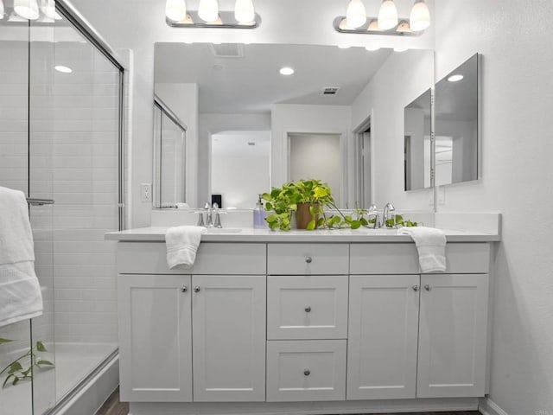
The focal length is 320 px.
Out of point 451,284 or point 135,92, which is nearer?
point 451,284

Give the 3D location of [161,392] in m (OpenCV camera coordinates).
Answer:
(-0.49, 0.79, 1.35)

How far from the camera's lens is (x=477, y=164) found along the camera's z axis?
59.7 inches

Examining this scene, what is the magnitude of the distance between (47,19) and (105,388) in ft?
5.46

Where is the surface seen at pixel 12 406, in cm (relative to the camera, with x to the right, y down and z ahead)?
(-98, 74, 118)

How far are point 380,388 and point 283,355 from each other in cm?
45

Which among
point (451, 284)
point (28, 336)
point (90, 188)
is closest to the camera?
point (28, 336)

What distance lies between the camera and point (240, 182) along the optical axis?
187cm

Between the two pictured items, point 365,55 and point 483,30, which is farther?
point 365,55

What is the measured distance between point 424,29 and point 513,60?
716 mm

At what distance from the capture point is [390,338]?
1.38 metres

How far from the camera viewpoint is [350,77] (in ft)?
6.20

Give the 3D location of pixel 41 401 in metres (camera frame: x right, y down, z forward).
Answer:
(-0.88, 0.73, 1.19)

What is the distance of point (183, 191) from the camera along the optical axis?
1.88m

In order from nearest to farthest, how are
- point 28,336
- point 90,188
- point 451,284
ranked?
point 28,336 → point 451,284 → point 90,188

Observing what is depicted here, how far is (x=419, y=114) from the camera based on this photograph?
1917 mm

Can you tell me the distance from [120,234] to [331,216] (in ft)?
3.73

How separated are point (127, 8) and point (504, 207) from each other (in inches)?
88.5

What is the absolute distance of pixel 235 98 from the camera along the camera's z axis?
188 cm

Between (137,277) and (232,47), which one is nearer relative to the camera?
(137,277)

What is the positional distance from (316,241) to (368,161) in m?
0.80

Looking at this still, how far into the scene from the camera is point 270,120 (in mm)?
1895

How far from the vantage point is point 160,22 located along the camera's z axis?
6.10 ft
